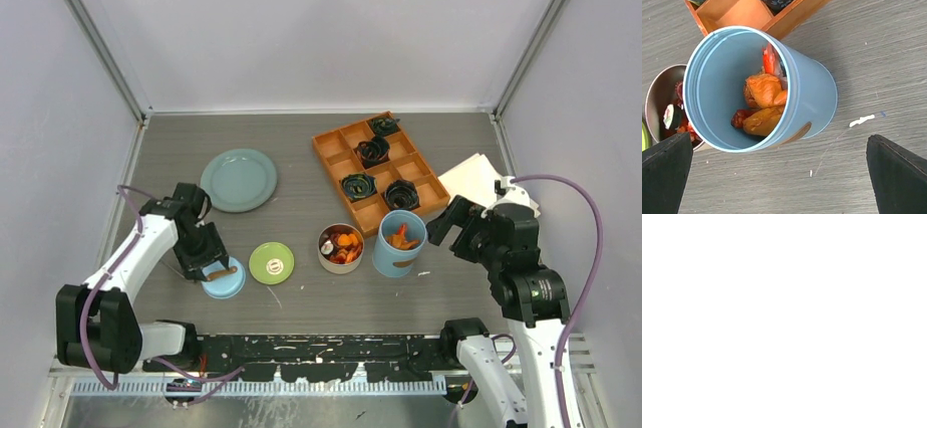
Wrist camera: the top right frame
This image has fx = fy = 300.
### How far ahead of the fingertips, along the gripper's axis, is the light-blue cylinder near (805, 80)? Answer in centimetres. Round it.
about 10 centimetres

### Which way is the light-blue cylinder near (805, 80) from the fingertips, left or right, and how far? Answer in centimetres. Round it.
right by 2 centimetres

